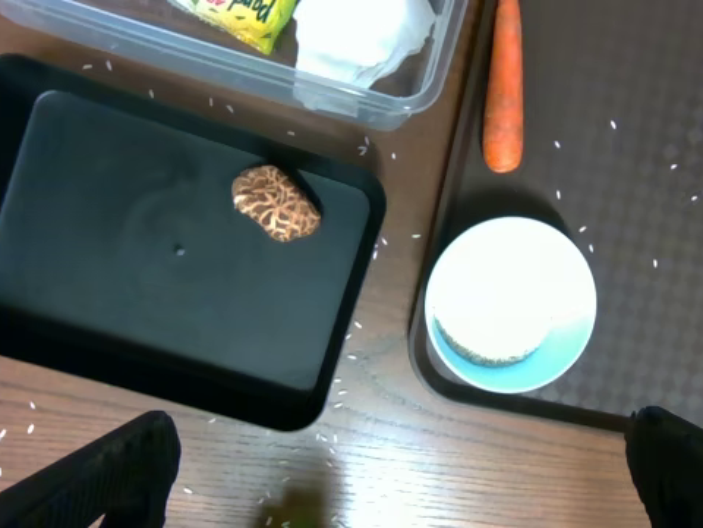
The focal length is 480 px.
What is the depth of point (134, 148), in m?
0.340
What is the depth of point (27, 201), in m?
0.335
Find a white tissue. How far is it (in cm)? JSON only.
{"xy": [359, 35], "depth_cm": 32.9}
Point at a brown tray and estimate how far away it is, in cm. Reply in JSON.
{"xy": [626, 59], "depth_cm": 37.3}
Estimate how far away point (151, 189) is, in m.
0.342
